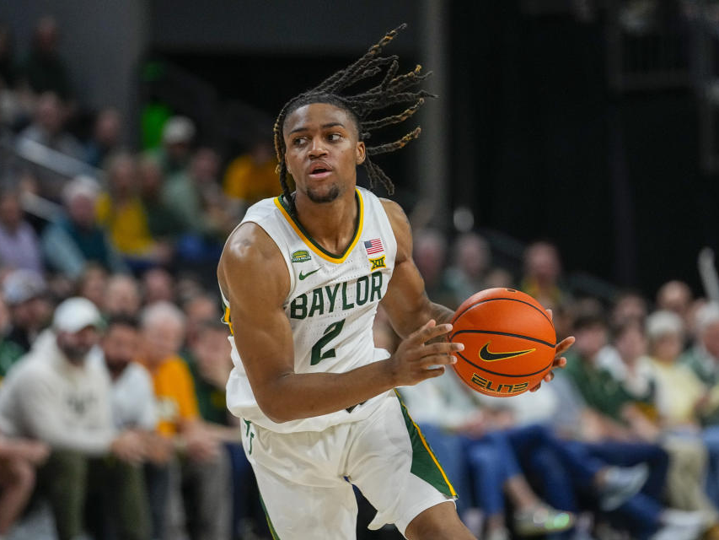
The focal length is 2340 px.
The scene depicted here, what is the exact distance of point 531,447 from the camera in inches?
646

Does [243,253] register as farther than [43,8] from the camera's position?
No

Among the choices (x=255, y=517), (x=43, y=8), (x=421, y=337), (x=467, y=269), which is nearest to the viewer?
(x=421, y=337)

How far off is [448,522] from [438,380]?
8850mm

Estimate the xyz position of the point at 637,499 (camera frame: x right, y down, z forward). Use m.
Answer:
(2.00, 1.65, 16.87)

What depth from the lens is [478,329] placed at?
8.33 meters

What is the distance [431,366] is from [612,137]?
1941 centimetres

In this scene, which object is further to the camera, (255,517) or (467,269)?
(467,269)

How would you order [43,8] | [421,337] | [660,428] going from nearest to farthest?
[421,337] → [660,428] → [43,8]

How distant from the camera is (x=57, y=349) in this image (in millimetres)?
13701

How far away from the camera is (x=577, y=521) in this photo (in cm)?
1653

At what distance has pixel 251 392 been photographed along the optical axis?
8.45 metres

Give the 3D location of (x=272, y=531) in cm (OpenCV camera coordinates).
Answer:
(-32, 96, 862)

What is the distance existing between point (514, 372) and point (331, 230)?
32.8 inches

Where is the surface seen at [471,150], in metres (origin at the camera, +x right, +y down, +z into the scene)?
(1.35, -1.43, 28.16)

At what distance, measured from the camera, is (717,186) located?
2474 cm

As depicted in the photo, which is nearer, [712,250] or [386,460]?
[386,460]

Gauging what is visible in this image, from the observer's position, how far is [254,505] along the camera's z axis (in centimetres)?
1512

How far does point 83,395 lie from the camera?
13686mm

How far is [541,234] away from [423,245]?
259 inches

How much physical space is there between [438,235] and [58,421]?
11726 millimetres

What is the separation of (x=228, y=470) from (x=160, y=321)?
1.06m

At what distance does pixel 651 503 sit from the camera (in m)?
17.1
